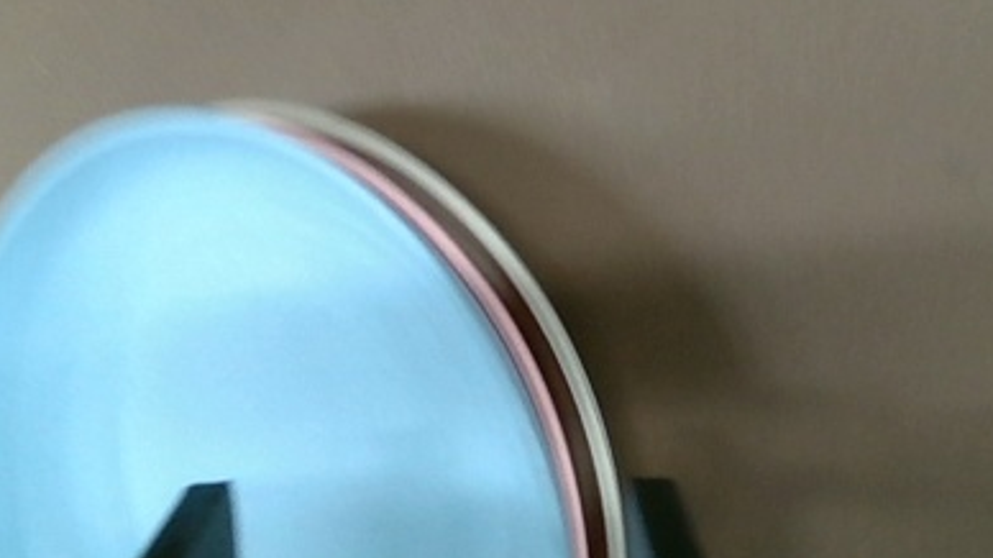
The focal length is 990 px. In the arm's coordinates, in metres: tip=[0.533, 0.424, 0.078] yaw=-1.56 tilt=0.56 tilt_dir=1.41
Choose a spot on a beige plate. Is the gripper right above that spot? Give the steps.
Beige plate: at (571, 364)
Where the gripper would land: (569, 440)
Gap right in the image: about -0.003 m
Gap up in the image: about 0.014 m
Image right, in the arm's axes = (cos(yaw), sin(yaw)) = (cos(-1.56), sin(-1.56)) = (0.011, -1.000)
Image up, in the arm's axes = (-sin(yaw), cos(yaw)) = (1.000, 0.011)
Move = gap right * image right + gap up * image up = -0.003 * (0.011, -1.000) + 0.014 * (1.000, 0.011) = (0.014, 0.003) m
Target = tip + move = (0.533, 0.424) + (0.014, 0.003) = (0.547, 0.427) m
Length of the move = sqrt(0.014^2 + 0.003^2) = 0.014 m
Lined up (within 0.02 m)? 0.014 < 0.02, so yes
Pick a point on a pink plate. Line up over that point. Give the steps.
Pink plate: at (505, 313)
Where the gripper would land: (569, 440)
Gap right in the image: about -0.012 m
Gap up in the image: about 0.027 m
Image right, in the arm's axes = (cos(yaw), sin(yaw)) = (cos(-1.56), sin(-1.56)) = (0.011, -1.000)
Image up, in the arm's axes = (-sin(yaw), cos(yaw)) = (1.000, 0.011)
Move = gap right * image right + gap up * image up = -0.012 * (0.011, -1.000) + 0.027 * (1.000, 0.011) = (0.027, 0.012) m
Target = tip + move = (0.533, 0.424) + (0.027, 0.012) = (0.560, 0.436) m
Length of the move = sqrt(0.027^2 + 0.012^2) = 0.030 m
Lined up already (within 0.02 m)? 0.030 >= 0.02, so no
